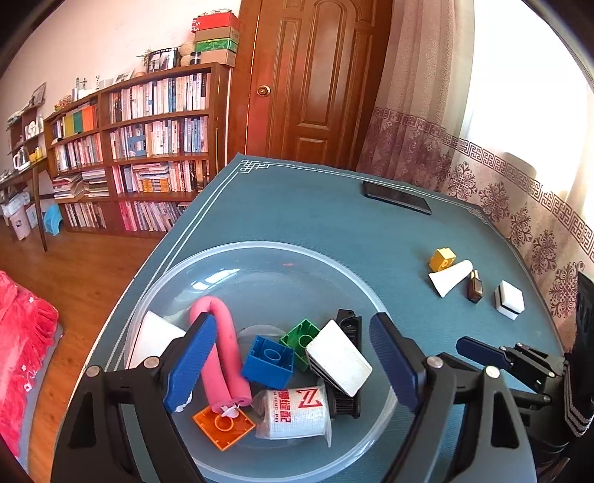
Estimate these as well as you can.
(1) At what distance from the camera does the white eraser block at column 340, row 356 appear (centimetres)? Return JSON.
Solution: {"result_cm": 14.6}
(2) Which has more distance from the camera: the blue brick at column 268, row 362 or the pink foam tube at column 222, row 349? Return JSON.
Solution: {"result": "pink foam tube"}
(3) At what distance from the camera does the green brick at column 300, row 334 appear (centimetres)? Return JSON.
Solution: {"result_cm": 18.6}
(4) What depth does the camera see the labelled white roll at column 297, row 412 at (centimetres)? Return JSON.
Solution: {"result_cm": 11.7}
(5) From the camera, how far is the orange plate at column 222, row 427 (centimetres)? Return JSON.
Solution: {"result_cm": 11.4}
